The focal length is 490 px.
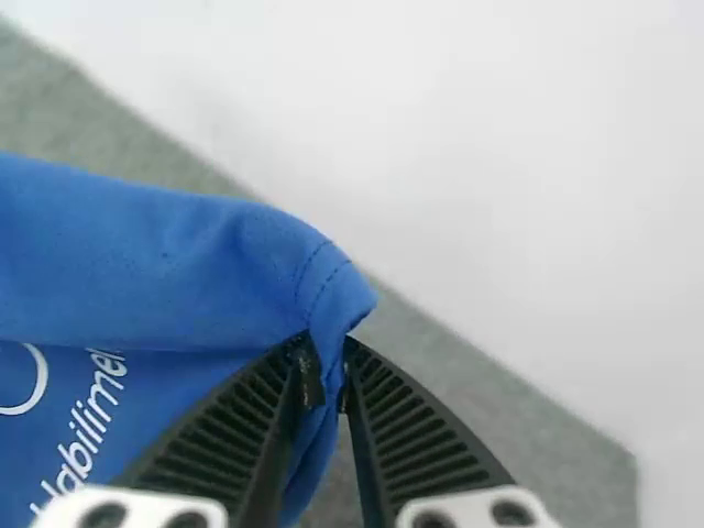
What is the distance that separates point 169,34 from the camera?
18.86 inches

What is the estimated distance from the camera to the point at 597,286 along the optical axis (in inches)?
20.22

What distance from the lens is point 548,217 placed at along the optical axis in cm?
48.2

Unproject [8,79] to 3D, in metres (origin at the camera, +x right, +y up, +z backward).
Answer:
(-0.339, 0.177, -0.471)

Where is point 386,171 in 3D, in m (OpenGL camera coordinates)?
(0.024, 0.095, -0.502)

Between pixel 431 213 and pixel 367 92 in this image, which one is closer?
pixel 367 92

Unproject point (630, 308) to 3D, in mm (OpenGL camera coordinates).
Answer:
(279, -46, -519)

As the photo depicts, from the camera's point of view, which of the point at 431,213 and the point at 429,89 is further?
the point at 431,213

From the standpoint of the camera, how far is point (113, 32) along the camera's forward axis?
1.623ft

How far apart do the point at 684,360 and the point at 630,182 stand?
234 mm

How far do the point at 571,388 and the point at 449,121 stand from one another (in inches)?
14.65

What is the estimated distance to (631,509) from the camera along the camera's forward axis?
58.3cm

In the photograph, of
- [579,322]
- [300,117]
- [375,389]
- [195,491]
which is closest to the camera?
[195,491]

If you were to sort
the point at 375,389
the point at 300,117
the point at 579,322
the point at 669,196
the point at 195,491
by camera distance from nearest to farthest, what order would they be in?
the point at 195,491
the point at 375,389
the point at 669,196
the point at 300,117
the point at 579,322

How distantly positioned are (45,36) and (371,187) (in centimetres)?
37.7

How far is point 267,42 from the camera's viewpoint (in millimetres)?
456

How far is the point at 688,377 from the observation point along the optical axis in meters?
0.55

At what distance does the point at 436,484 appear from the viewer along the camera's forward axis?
0.08m

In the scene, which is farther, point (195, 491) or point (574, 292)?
point (574, 292)

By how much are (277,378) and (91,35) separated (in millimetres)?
534

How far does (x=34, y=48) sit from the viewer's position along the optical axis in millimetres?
506

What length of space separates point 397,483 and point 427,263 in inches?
18.97

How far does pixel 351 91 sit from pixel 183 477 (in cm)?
42.9
